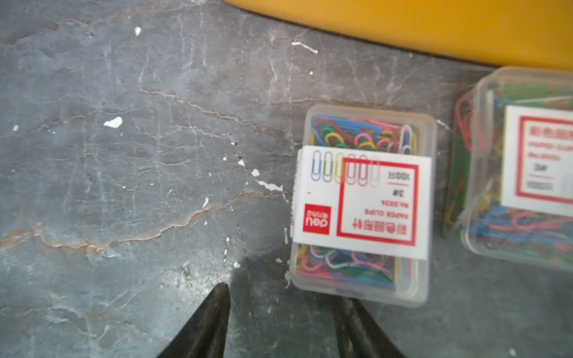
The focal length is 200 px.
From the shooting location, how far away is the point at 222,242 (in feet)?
0.343

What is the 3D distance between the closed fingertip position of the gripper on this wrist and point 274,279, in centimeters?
0.7

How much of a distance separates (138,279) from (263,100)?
112mm

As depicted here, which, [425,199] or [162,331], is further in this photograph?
[162,331]

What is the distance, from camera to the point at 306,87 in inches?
4.27

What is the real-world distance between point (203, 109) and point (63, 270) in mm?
114

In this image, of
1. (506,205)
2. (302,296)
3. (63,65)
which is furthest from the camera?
(63,65)

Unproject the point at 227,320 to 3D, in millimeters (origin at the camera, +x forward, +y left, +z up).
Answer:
(93, 25, -61)

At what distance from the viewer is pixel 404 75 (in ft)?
0.342

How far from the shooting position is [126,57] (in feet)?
0.394

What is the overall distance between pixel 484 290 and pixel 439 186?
0.048 meters

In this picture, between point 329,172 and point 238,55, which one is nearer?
point 329,172

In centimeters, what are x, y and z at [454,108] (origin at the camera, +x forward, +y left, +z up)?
(9.9, -8.7, 3.3)

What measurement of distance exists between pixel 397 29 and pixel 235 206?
114 millimetres

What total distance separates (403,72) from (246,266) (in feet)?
0.408

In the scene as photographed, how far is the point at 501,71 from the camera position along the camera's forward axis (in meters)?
0.081

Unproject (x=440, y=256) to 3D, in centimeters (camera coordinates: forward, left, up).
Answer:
(9.4, -7.5, -3.4)

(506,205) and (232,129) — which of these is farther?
(232,129)

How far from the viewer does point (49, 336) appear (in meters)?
0.108

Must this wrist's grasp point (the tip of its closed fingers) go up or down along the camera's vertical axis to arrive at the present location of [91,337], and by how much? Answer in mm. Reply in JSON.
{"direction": "down", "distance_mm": 28}

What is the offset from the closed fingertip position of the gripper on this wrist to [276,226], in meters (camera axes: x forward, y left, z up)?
(0.008, 0.003, 0.028)

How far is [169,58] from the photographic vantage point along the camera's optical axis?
0.118 m

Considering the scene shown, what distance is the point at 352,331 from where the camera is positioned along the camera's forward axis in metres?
0.071

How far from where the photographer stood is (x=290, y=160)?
0.105 meters

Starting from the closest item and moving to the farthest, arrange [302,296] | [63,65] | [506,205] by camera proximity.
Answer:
1. [506,205]
2. [302,296]
3. [63,65]

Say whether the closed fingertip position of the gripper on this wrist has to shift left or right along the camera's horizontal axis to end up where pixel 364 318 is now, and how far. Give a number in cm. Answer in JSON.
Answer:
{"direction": "right", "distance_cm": 2.9}

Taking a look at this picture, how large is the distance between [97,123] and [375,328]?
16.6cm
